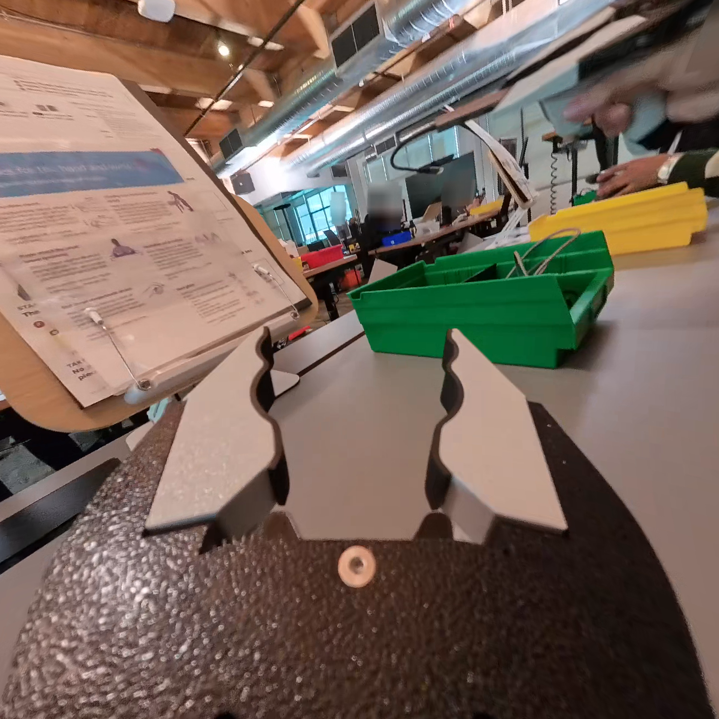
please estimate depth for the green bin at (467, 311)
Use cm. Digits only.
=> 33.9
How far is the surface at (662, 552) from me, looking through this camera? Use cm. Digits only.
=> 14.7
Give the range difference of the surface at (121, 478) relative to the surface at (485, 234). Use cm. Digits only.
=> -445.3
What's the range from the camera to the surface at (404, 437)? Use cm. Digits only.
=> 27.6
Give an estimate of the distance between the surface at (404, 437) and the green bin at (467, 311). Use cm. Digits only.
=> 16.2
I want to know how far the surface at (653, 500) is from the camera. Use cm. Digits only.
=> 16.9
